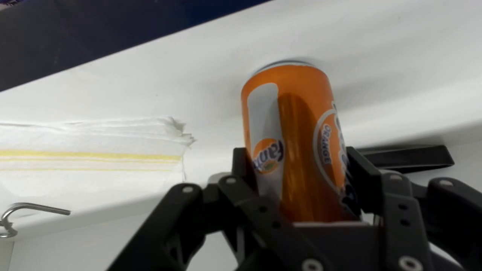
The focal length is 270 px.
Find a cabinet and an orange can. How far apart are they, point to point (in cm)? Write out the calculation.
Cabinet: pixel (399, 56), depth: about 17.0 cm
Orange can: pixel (297, 120), depth: about 14.0 cm
Offset in the image plane: about 8.0 cm
Depth offset = 17.0 - 14.0 = 3.0 cm
Total distance = sqrt(offset in the image plane^2 + depth offset^2) = sqrt(8.0^2 + 3.0^2) = 8.5 cm
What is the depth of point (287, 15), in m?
0.129
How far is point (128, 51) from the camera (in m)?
0.134
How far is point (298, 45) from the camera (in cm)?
14.7
